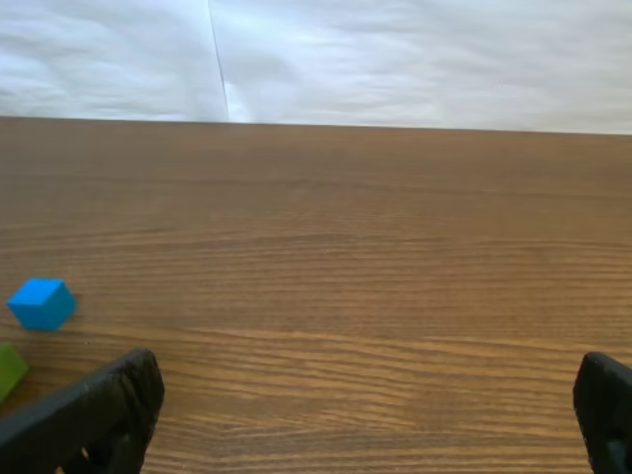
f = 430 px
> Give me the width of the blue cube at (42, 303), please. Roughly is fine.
0.04 meters
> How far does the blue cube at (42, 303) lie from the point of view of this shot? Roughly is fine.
0.30 meters
